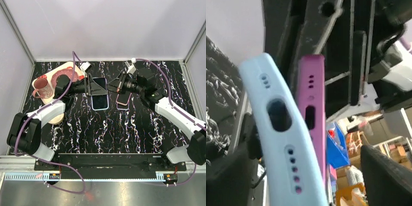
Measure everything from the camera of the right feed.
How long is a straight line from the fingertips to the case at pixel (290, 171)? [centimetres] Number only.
8.0

